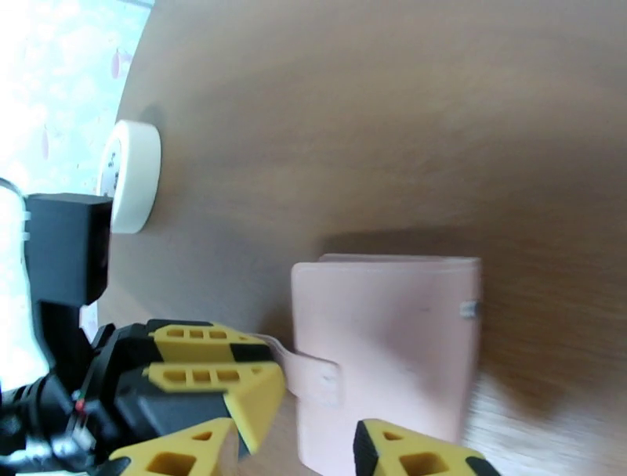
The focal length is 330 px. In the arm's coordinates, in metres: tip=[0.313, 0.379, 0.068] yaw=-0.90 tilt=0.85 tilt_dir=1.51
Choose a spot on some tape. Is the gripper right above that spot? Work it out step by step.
Tape: pixel (132, 156)
Spot straight below the gripper: (384, 384)
Offset right in the image ~ -0.220 m
Offset up in the image ~ 0.148 m
Image right, in the arm's axes = (cos(yaw), sin(yaw)) = (cos(-0.90), sin(-0.90)) = (0.622, -0.783)
Image up, in the arm's axes = (-sin(yaw), cos(yaw)) = (0.783, 0.622)
Move = offset right * image right + offset up * image up = -0.220 * (0.622, -0.783) + 0.148 * (0.783, 0.622) = (-0.021, 0.264) m
Goal = tip + move = (0.313, 0.379) + (-0.021, 0.264) = (0.292, 0.643) m
Length of the move = sqrt((-0.021)**2 + 0.264**2) = 0.265 m
Lined up (within 0.02 m)? 0.265 >= 0.02, so no
